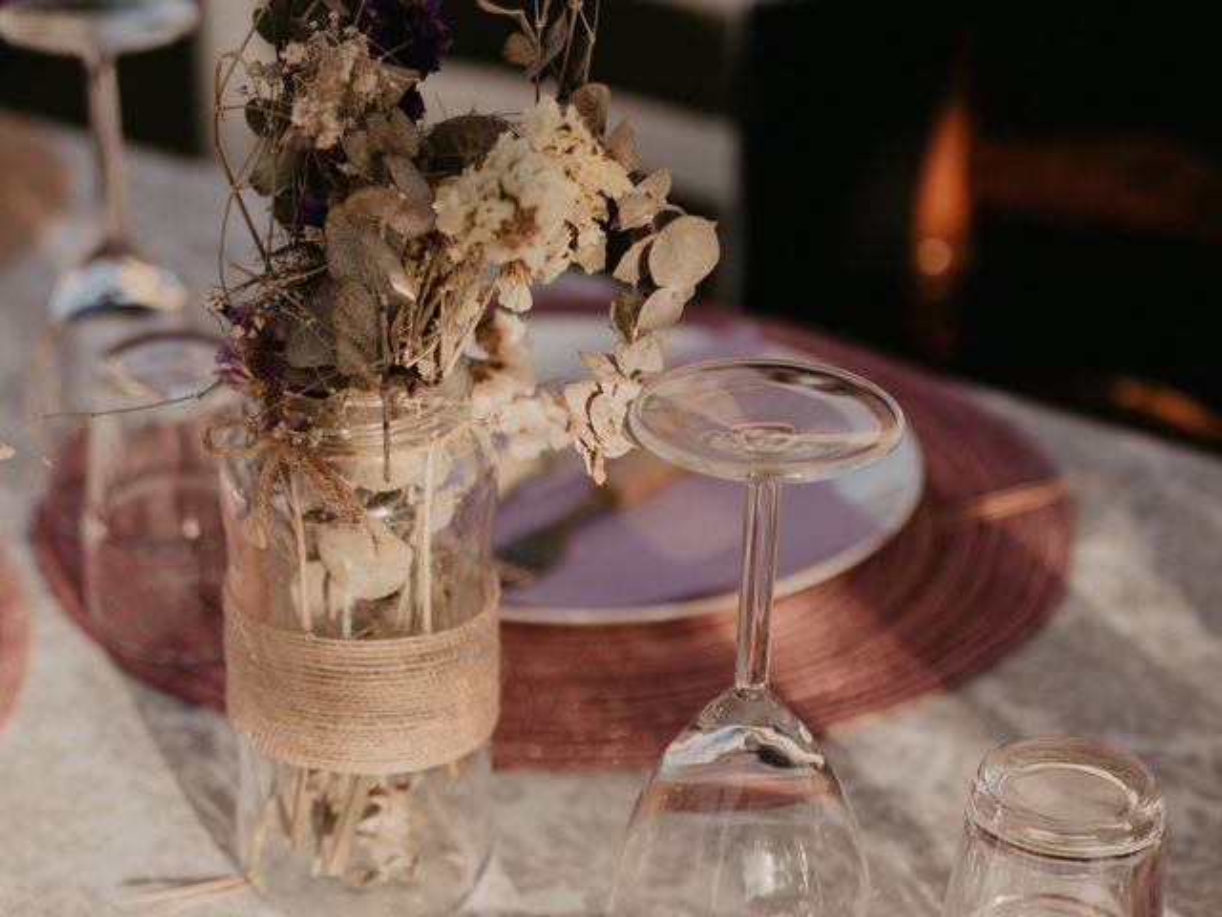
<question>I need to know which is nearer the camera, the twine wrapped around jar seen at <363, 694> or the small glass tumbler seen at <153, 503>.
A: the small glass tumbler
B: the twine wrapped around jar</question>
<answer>B</answer>
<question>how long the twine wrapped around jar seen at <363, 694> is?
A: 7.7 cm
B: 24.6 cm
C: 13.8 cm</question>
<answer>A</answer>
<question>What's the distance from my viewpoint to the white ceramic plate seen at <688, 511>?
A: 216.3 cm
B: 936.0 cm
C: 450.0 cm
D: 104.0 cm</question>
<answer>D</answer>
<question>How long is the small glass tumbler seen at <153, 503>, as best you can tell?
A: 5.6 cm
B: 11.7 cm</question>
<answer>B</answer>
